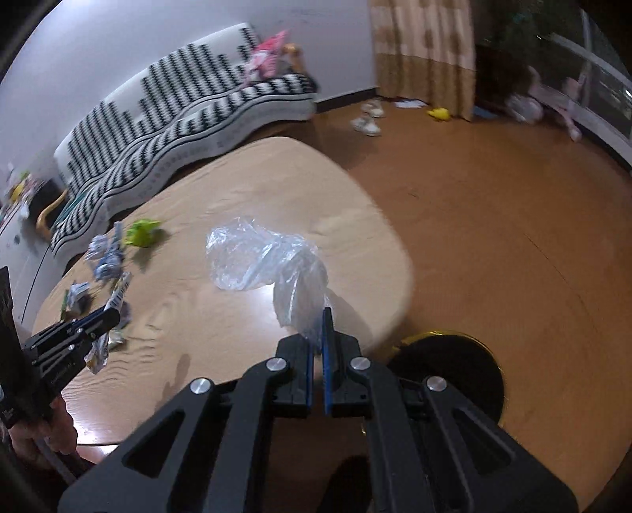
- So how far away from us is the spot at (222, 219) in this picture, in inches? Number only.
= 13.7
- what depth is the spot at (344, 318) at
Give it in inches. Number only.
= 8.4
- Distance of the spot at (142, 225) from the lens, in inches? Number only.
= 13.2
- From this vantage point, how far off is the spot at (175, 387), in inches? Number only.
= 7.9
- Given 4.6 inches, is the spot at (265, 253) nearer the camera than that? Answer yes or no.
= No
